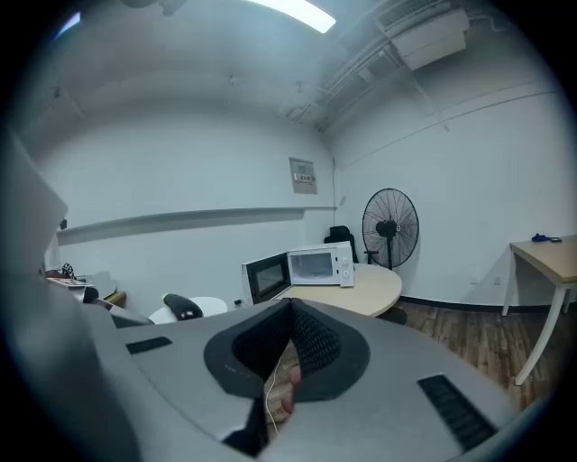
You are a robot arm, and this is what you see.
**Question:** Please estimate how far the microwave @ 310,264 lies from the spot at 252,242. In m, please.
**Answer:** 0.85 m.

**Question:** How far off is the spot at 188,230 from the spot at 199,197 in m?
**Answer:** 0.37 m.

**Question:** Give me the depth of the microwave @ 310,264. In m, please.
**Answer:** 0.98 m.

